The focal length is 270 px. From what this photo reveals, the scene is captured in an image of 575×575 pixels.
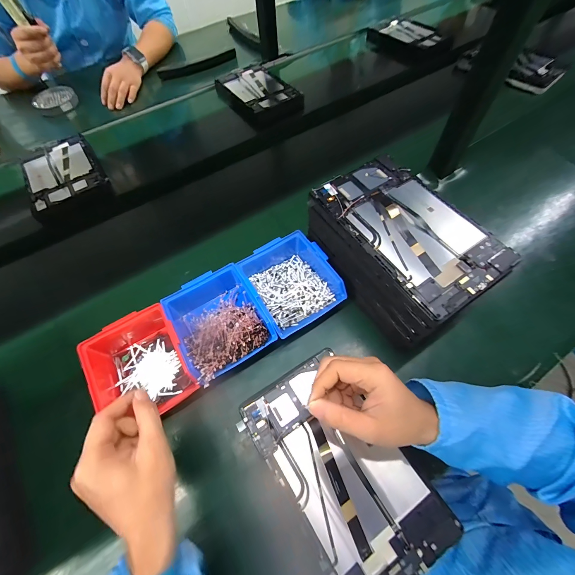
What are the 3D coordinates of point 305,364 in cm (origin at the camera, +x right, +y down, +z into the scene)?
(2.5, 10.9, 38.1)

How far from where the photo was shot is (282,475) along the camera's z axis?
0.324 m

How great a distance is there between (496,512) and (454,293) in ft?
1.064

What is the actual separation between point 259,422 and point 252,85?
867 mm

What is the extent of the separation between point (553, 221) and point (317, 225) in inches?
17.50

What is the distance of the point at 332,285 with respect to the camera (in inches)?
17.04

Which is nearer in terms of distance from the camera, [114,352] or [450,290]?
[450,290]

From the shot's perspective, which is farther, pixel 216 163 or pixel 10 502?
pixel 216 163

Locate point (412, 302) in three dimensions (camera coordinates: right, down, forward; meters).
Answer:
(0.145, 0.017, 0.313)

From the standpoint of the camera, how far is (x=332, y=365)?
27.8 cm

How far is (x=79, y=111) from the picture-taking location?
2.588 ft

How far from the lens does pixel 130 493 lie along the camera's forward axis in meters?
0.236

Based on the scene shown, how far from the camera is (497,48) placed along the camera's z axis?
0.386 meters

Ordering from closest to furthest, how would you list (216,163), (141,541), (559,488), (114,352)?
(141,541), (559,488), (114,352), (216,163)

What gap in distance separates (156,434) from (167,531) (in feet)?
0.265

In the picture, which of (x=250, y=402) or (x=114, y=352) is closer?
(x=250, y=402)

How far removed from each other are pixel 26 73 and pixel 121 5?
1.211 ft

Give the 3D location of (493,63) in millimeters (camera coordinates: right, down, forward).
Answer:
(306, -332, 398)

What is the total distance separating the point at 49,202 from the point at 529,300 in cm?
92.6

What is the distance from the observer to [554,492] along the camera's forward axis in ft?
0.985

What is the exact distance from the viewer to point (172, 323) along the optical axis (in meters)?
0.375

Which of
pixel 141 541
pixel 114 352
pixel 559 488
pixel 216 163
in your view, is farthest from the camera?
pixel 216 163

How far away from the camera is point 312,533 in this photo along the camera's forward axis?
0.298 m
